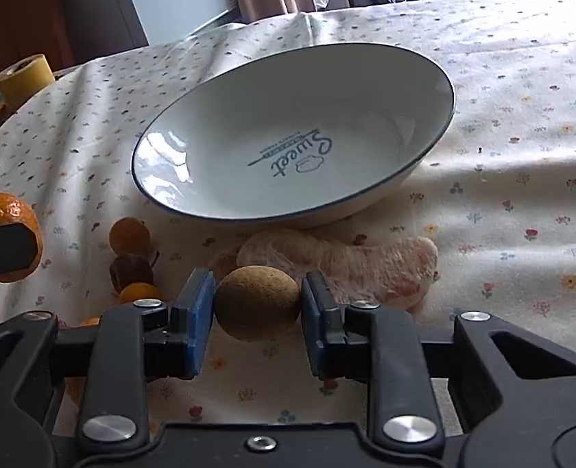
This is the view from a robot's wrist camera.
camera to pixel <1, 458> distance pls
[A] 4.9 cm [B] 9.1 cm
A
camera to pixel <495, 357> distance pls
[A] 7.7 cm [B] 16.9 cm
A
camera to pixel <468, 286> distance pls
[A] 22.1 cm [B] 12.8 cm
A
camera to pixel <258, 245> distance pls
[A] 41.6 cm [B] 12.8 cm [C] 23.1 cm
C
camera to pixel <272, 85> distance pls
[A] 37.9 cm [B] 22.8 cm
A
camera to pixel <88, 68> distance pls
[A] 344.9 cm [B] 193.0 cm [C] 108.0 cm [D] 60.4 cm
D
